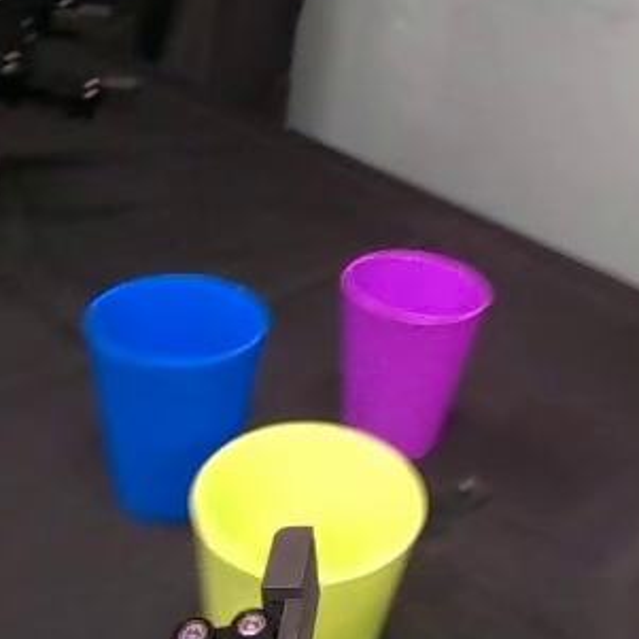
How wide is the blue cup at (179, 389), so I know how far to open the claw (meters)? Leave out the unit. 0.054
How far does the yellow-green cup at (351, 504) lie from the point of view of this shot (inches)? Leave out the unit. 10.5
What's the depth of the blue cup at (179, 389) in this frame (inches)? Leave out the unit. 11.2
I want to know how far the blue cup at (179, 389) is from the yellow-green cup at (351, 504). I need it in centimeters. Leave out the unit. 7.2
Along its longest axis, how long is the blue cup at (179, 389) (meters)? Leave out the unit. 0.096
